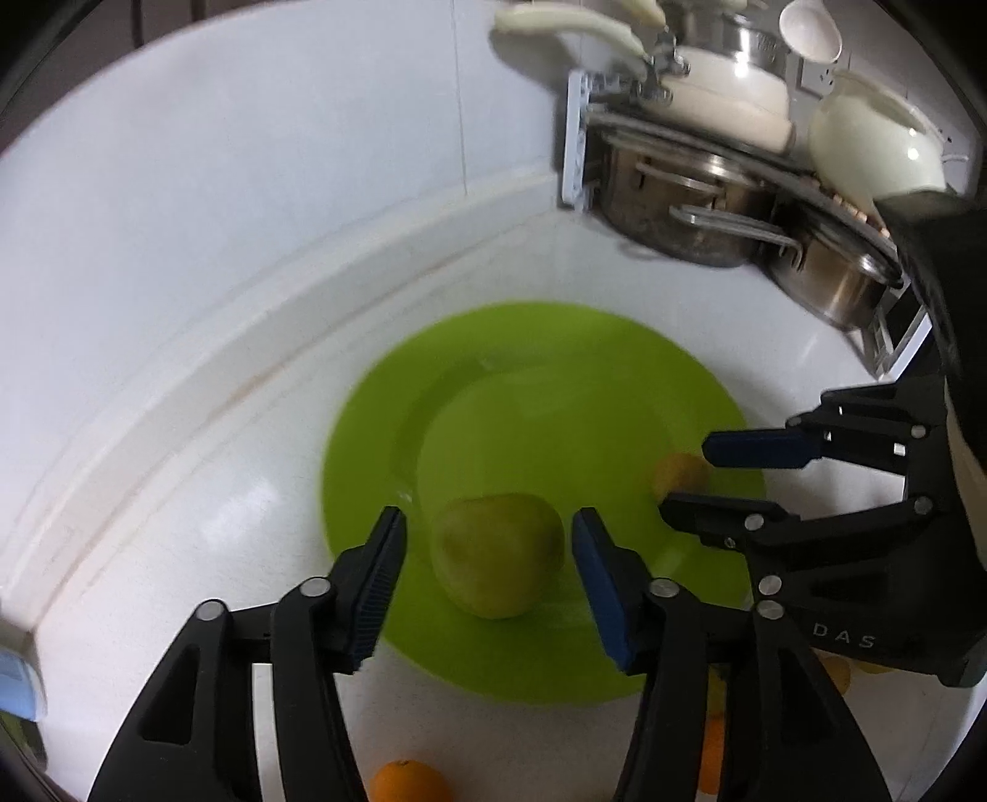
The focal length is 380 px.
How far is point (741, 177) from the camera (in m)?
0.220
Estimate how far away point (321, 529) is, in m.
0.169
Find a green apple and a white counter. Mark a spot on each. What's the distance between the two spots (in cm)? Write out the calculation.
Green apple: at (498, 555), depth: about 10.6 cm
White counter: at (204, 555), depth: about 15.6 cm
Gap in the image plane: about 16.5 cm
Depth gap = 15.6 - 10.6 = 5.0 cm
Distance = sqrt(gap in the image plane^2 + depth gap^2) = sqrt(16.5^2 + 5.0^2) = 17.2 cm
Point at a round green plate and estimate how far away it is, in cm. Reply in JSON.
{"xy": [555, 383], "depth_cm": 21.3}
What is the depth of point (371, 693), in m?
0.123
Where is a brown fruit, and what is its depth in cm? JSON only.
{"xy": [678, 475], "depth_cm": 15.2}
